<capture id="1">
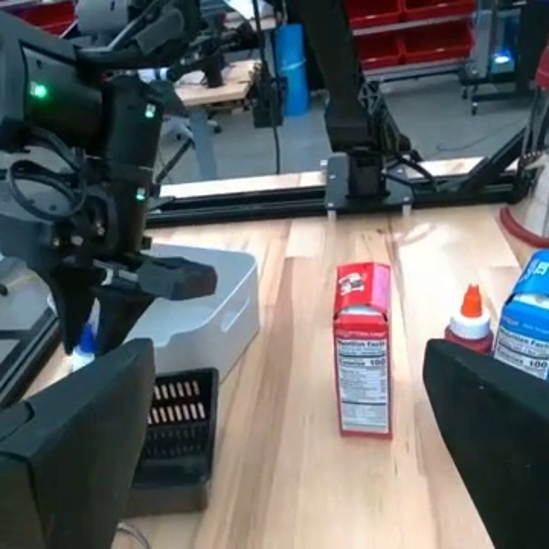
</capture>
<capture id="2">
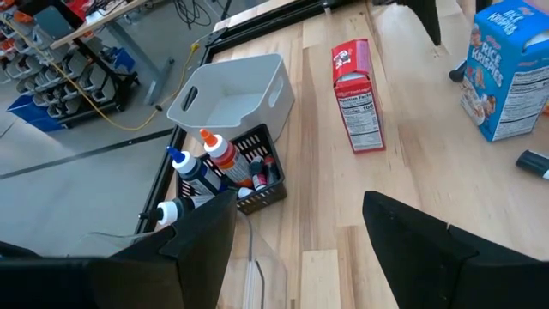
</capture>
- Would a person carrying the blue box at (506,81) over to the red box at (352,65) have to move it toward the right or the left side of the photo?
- Left.
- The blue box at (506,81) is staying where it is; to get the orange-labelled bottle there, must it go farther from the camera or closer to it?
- Closer.
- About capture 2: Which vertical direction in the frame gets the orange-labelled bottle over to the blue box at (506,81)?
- Up.
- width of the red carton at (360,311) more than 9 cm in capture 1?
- No.
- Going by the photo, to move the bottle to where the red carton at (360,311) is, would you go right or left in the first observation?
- Left.
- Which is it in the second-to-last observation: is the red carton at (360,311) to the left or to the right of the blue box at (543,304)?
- Left.
